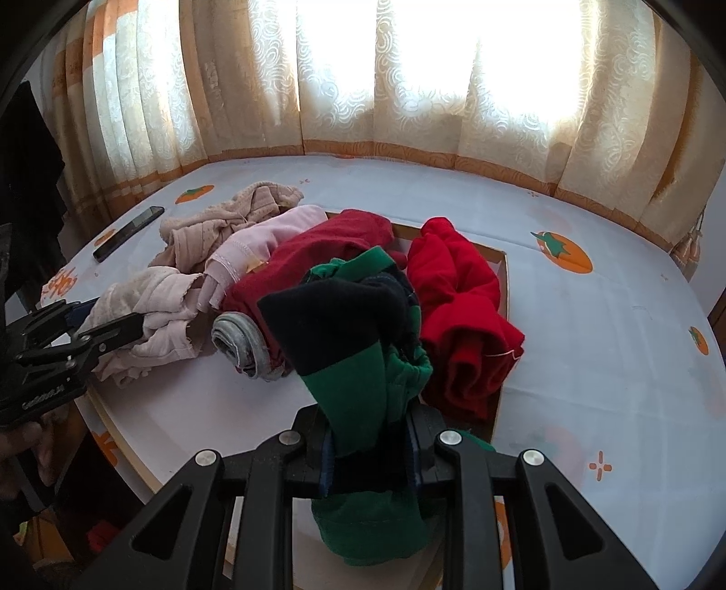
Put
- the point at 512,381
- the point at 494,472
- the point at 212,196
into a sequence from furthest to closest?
1. the point at 212,196
2. the point at 512,381
3. the point at 494,472

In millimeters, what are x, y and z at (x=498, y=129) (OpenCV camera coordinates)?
(223, -312, 357)

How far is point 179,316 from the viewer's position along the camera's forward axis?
16.3cm

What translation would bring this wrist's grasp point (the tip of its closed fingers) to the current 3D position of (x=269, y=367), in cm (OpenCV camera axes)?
(-6.0, -0.4, 3.3)

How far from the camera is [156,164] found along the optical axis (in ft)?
1.93

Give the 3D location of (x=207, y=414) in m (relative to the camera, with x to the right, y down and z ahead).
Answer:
(-0.104, 0.065, 0.153)

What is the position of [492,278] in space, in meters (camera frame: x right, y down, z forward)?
(0.069, -0.020, 0.143)

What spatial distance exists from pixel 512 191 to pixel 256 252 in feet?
1.30

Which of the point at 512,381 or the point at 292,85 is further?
the point at 292,85

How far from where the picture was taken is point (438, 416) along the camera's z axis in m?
0.09

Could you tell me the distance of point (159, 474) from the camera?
0.12 m

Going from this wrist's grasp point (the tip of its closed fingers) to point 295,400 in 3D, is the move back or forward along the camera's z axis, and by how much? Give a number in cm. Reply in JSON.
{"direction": "forward", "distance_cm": 3.5}

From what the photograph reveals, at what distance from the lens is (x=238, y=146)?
0.52 metres

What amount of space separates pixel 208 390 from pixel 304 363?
136 mm

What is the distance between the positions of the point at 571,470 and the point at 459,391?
0.324ft

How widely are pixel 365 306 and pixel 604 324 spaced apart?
0.24 meters

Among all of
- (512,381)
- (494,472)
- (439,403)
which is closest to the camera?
(494,472)

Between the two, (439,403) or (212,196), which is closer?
(439,403)

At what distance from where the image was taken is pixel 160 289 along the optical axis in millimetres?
158

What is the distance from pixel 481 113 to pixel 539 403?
17.85 inches

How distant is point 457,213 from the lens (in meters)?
0.31

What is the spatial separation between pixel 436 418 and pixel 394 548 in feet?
0.19

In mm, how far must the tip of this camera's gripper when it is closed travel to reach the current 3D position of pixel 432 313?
47

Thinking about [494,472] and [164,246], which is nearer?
[494,472]

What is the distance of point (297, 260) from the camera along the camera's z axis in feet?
0.56

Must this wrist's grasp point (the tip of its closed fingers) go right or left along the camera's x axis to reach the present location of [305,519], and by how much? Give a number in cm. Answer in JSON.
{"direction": "left", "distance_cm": 3.2}

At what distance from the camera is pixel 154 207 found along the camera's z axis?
408mm
